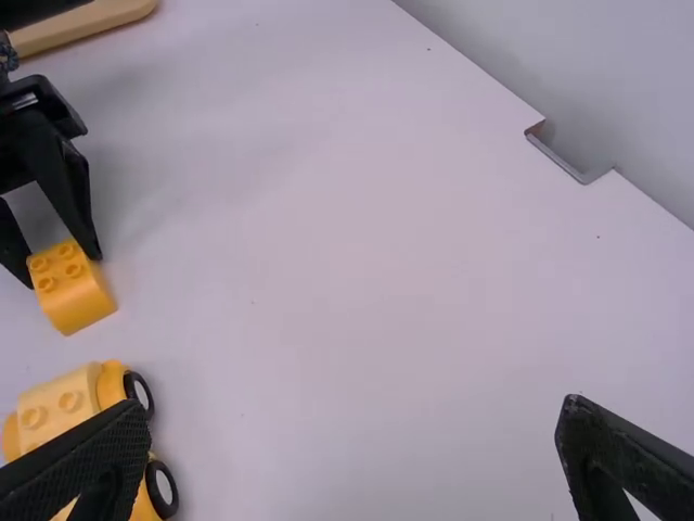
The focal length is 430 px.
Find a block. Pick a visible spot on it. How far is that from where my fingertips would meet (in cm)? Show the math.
Where the fingertips would meet: at (351, 421), depth ≈ 9.5 cm
Block: at (73, 293), depth ≈ 24.4 cm
Forward = object depth − fingertip depth = 24.4 − 9.5 = 14.9 cm
Right of the fingertips ≈ -16.0 cm
Down from the fingertips ≈ -1.9 cm
Straight-line distance = √(forward² + right² + down²) = √(14.9² + (-16.0)² + (-1.9)²) = 21.9 cm
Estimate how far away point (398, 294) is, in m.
0.265
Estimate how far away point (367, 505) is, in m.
0.208
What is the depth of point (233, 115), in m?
0.347
